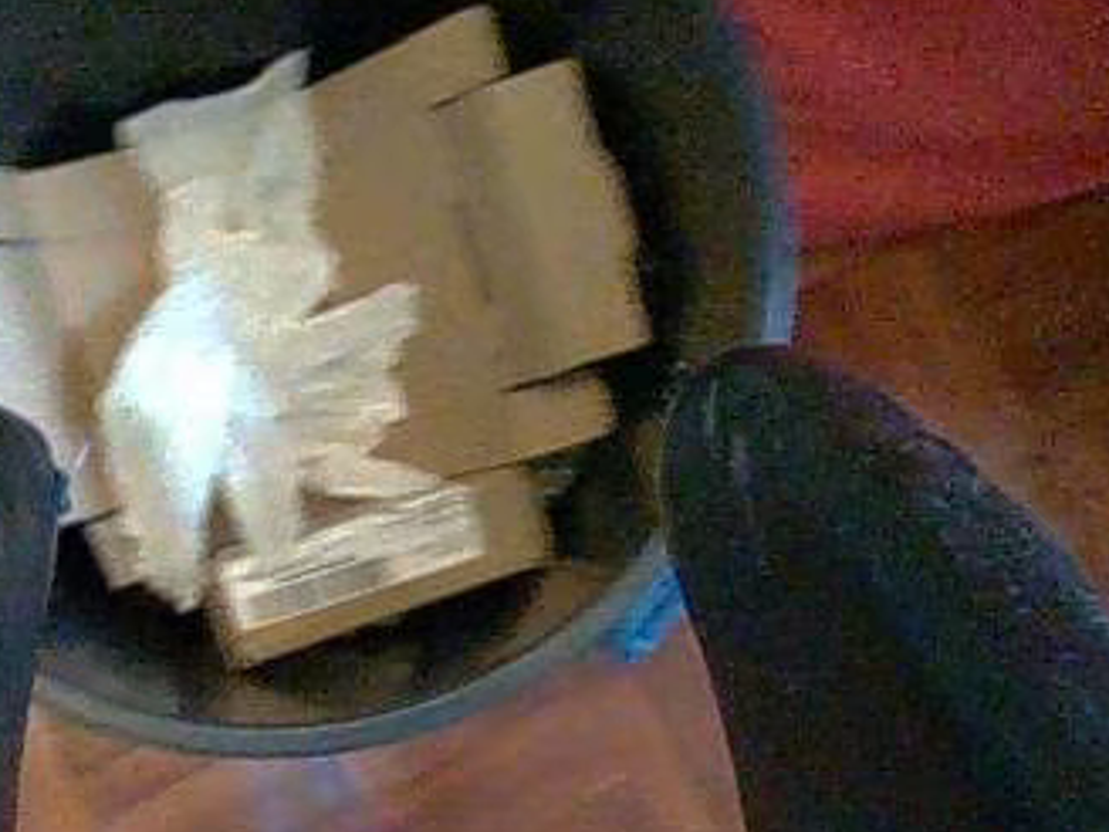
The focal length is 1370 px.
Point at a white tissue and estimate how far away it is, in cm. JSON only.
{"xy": [262, 397], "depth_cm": 47.9}
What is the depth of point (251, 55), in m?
0.485
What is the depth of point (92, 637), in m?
0.457
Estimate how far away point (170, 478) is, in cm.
47.4
